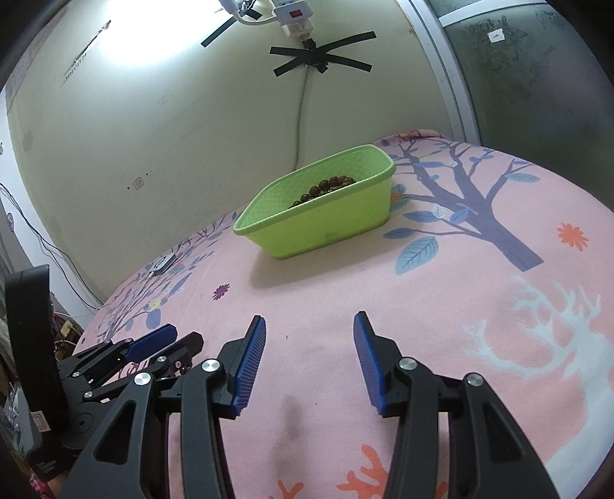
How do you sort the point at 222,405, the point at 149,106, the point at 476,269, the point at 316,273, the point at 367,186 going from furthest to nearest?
the point at 149,106, the point at 316,273, the point at 367,186, the point at 476,269, the point at 222,405

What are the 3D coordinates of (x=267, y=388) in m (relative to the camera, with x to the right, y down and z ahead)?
(-0.026, 0.081, 0.134)

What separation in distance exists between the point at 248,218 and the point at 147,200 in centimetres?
41.7

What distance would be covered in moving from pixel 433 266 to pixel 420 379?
10.5cm

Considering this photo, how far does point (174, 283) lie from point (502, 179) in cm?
49.7

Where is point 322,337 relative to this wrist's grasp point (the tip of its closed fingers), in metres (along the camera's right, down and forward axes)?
(0.008, 0.013, 0.020)

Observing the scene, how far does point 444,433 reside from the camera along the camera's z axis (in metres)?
0.071

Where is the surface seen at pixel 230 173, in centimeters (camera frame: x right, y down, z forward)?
(-17.3, -19.5, 47.5)

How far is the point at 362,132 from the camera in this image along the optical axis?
0.436 meters

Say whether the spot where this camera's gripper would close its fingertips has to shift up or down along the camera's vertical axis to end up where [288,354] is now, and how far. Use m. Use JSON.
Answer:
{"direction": "down", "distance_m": 0.026}

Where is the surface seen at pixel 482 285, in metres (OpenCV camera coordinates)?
(0.110, 0.015, 0.118)

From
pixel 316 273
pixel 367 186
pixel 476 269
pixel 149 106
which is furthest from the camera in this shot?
pixel 149 106

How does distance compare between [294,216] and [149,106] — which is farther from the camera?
[149,106]

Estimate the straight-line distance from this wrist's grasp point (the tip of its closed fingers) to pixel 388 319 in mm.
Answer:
49

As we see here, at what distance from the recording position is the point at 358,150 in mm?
303

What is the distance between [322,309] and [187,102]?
19.82 inches

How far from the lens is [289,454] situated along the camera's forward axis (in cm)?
9.4

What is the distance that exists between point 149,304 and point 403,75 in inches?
26.75

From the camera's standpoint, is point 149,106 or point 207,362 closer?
point 207,362

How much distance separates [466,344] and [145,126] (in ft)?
2.119

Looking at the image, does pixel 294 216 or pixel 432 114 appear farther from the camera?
pixel 432 114

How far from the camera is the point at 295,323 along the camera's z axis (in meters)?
0.170

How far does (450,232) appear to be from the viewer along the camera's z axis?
0.544 ft

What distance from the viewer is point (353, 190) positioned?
0.179 meters

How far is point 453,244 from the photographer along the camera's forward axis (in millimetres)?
155

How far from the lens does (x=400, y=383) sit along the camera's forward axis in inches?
2.70

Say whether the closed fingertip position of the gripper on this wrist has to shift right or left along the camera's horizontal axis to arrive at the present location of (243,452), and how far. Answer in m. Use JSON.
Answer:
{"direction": "left", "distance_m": 0.040}
